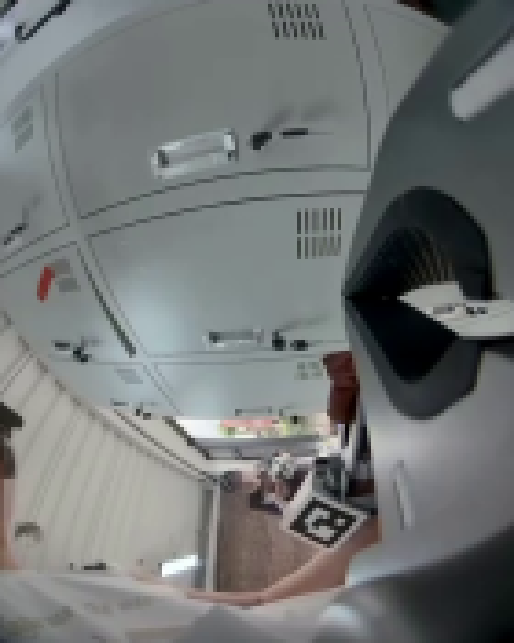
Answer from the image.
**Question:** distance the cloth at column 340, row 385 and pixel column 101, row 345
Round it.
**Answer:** 45 centimeters.

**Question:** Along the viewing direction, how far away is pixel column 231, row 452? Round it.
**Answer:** 297 centimeters.

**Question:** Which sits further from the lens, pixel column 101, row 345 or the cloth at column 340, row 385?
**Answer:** Pixel column 101, row 345.

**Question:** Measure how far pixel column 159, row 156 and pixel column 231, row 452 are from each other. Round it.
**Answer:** 373 centimeters.

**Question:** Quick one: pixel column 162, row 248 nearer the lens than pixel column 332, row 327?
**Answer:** Yep.

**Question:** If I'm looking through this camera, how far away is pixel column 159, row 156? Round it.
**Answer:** 16 centimeters.

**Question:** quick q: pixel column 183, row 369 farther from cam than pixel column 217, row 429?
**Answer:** Nope.

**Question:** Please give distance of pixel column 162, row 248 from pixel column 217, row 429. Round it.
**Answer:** 280 centimeters.

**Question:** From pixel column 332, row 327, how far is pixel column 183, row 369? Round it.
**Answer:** 32 centimeters.

